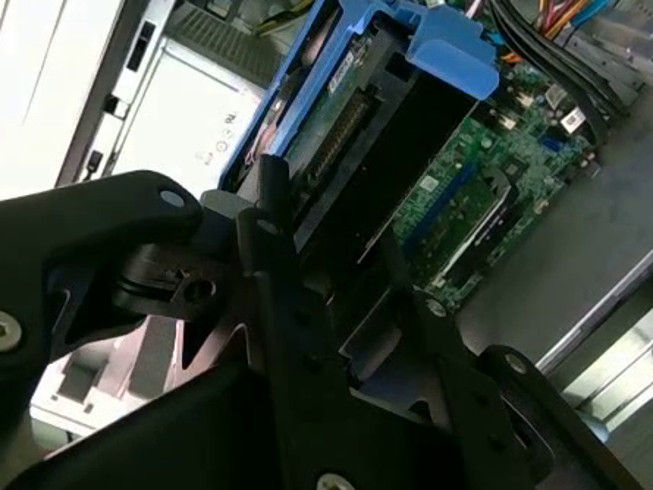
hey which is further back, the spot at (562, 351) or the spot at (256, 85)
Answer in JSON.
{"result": "spot at (562, 351)"}

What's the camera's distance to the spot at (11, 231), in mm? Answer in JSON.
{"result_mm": 81}

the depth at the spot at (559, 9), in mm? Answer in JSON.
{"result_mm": 387}

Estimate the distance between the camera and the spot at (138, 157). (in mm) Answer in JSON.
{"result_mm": 329}

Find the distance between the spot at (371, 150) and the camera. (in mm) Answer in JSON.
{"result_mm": 133}

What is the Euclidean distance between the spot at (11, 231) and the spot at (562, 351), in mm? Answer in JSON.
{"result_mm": 386}

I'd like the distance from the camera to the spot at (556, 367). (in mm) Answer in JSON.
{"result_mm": 404}

